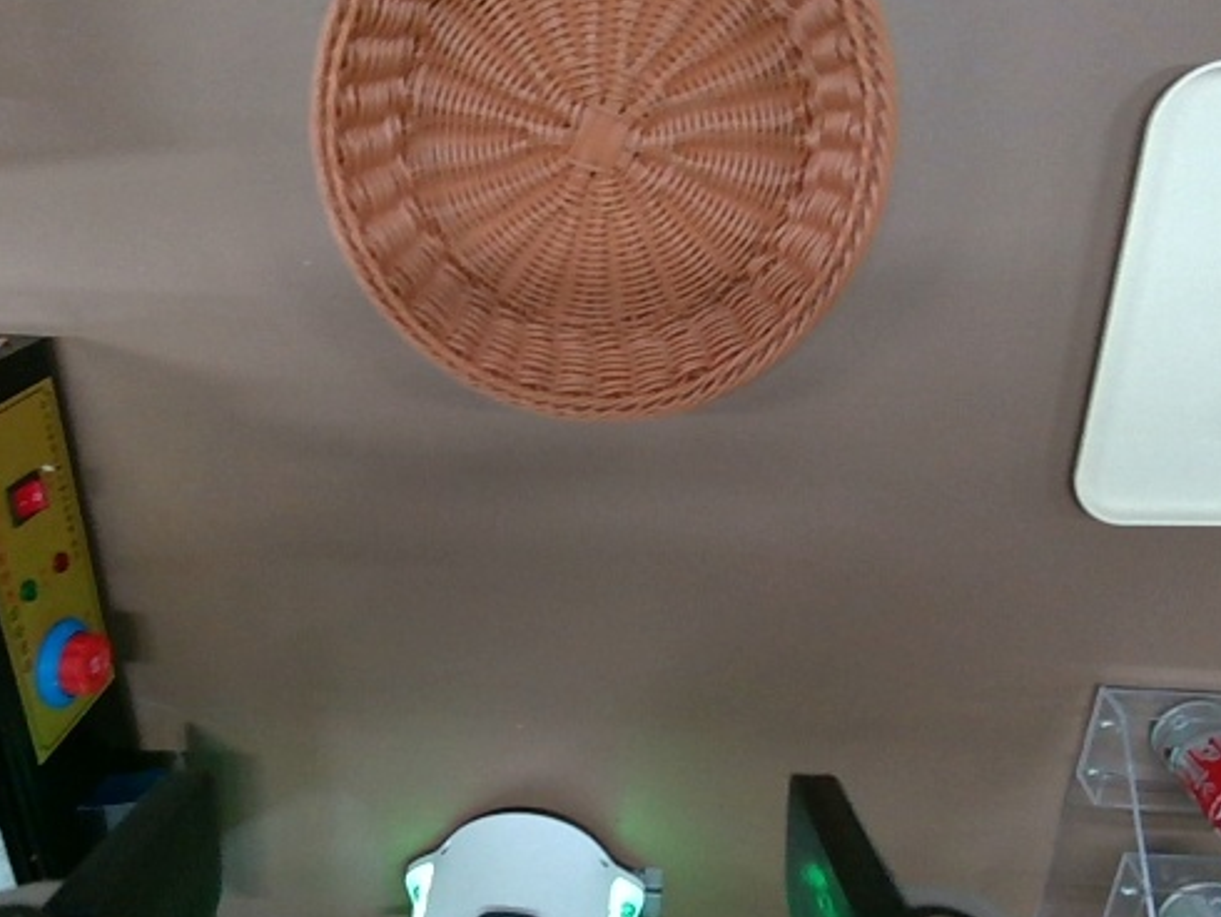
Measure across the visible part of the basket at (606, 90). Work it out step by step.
Physical span ~ 28.7 cm
Edges: (317, 143), (890, 143)
Span in pixels = 890 - 317 = 573 px
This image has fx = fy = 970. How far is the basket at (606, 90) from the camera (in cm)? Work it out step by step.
Depth = focal length * physical span / span in pixels = 970 * 28.7 / 573 = 48.6 cm
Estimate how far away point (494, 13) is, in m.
0.503
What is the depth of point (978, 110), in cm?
51.4
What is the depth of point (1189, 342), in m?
0.555
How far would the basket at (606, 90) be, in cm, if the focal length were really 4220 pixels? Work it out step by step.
Depth = focal length * physical span / span in pixels = 4220 * 28.7 / 573 = 211.4 cm
